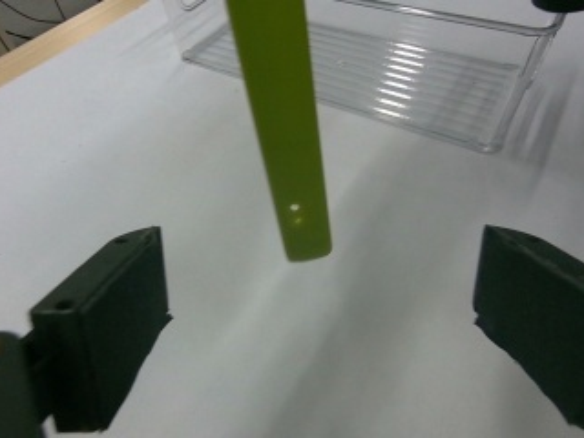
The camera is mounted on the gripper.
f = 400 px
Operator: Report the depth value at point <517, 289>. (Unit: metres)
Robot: 0.081 m
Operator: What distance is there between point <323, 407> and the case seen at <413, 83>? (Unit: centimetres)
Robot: 22.8 cm
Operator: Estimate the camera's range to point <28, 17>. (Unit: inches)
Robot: 70.2 in
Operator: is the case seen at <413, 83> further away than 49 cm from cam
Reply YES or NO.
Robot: NO
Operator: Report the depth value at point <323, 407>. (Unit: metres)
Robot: 0.161 m
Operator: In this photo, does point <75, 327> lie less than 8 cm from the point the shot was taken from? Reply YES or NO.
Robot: YES
